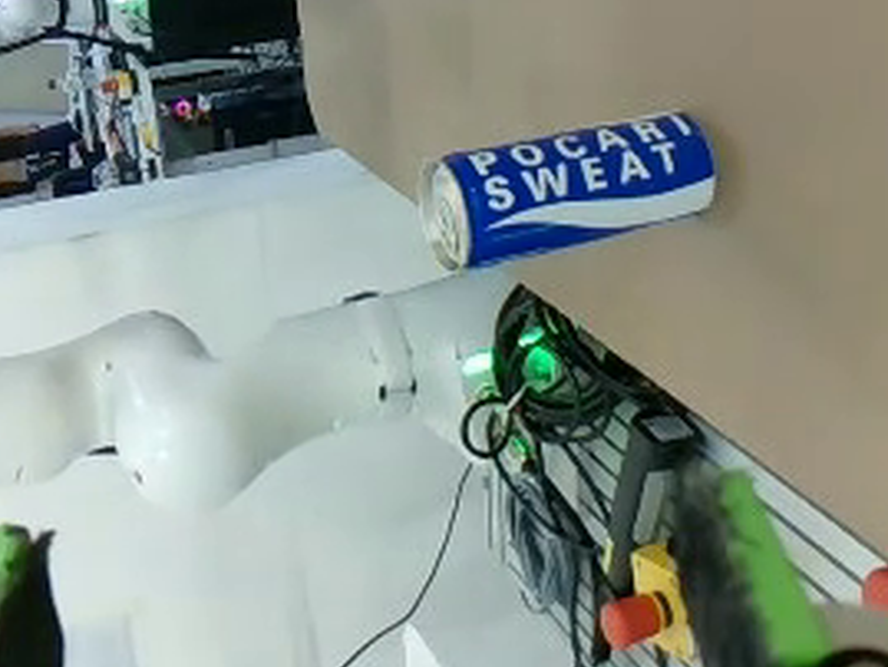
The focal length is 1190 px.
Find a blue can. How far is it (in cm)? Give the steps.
Location: (592, 183)
Endpoints: (423, 218), (715, 162)
Size in pixels = √((715 - 423)² + (218 - 162)²) = 297 px
Actual size ≈ 13.8 cm
Depth = focal length · actual size / size in pixels = 1190 · 13.8 / 297 = 55.3 cm
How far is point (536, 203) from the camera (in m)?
0.508
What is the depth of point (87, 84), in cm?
322.6
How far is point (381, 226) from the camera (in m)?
2.153
